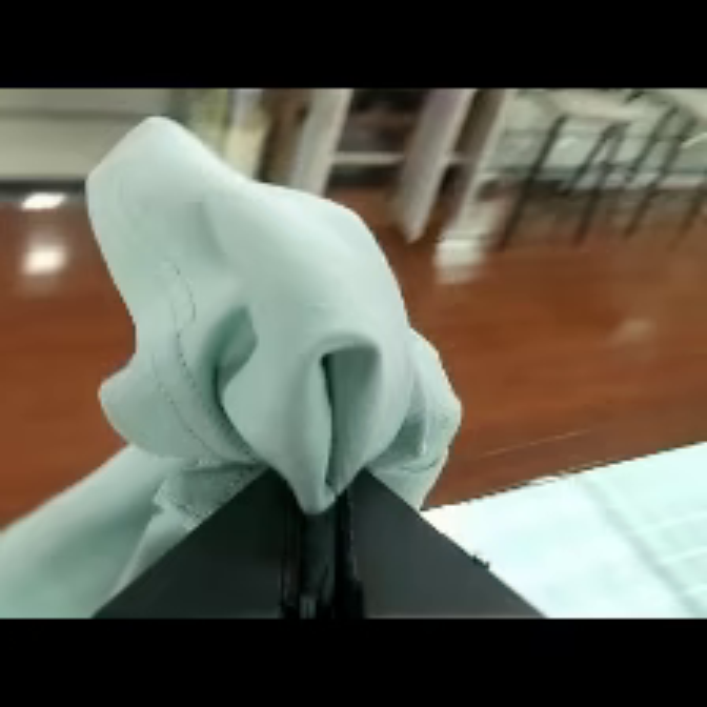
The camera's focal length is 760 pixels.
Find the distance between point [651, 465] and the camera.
About 43.8 inches.
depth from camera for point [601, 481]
About 41.6 inches.
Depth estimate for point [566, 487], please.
About 40.6 inches.
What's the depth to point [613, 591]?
About 35.7 inches.
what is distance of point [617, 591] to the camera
About 35.8 inches.
